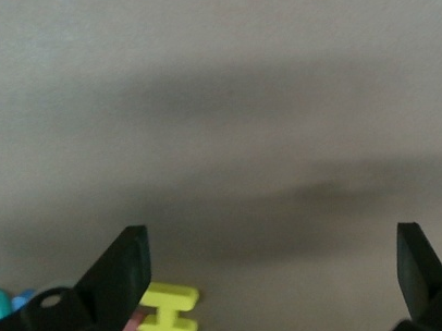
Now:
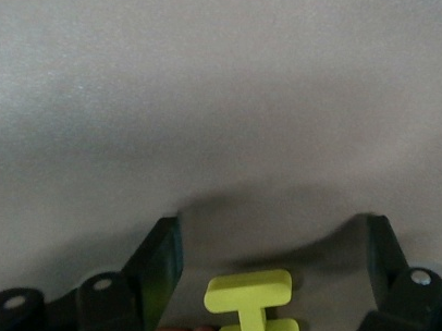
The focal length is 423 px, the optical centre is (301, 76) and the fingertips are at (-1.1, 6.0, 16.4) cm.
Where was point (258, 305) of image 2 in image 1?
[172, 306]
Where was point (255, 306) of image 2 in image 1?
[171, 306]
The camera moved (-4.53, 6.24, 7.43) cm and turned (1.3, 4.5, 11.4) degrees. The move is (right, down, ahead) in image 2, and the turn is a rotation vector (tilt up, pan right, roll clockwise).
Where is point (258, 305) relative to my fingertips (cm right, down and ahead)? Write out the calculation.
In image 1: (172, 306)
Lens distortion: small
Without the rotation = (172, 306) rotated by (-1.3, -4.5, -11.4) degrees = (184, 349)
Shift in x = 184 - 258 = -74 px
Pixels from centre = 184 - 301 = -117 px
Depth = (focal length * move right - pixels from centre * move ahead) / shift = (423 * (-4.53) - (-117) * 7.43) / (-74) = (-1916.19 - (-869.31)) / (-74) = -1046.88 / (-74) = 14.1 cm
Right of the camera = (x - centre x) * depth / focal length = (258 - 301) * 14.1 / 423 = -1.4 cm
Down from the camera = (y - centre y) * depth / focal length = (305 - 76) * 14.1 / 423 = 7.6 cm
Offset = (right, down, depth) - fingertips = (-1.4, 7.6, 14.1) - (-1.1, 6.0, 16.4) = (-0.3, 1.6, -2.3) cm
If I closed now, would that point be between the fingertips? maybe
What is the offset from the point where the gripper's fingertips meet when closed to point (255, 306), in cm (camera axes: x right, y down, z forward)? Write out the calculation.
In image 1: (171, 306)
Lens distortion: small
Without the rotation = (171, 306) rotated by (-1.3, -4.5, -11.4) degrees = (183, 350)
Shift in x = 183 - 255 = -72 px
Pixels from centre = 183 - 301 = -118 px
Depth = (focal length * move right - pixels from centre * move ahead) / shift = (423 * (-4.53) - (-118) * 7.43) / (-72) = (-1916.19 - (-876.74)) / (-72) = -1039.45 / (-72) = 14.4 cm
Right of the camera = (x - centre x) * depth / focal length = (255 - 301) * 14.4 / 423 = -1.6 cm
Down from the camera = (y - centre y) * depth / focal length = (306 - 76) * 14.4 / 423 = 7.8 cm
Offset = (right, down, depth) - fingertips = (-1.6, 7.8, 14.4) - (-1.1, 6.0, 16.4) = (-0.5, 1.8, -2.0) cm
If I closed now, would that point be between the fingertips? maybe
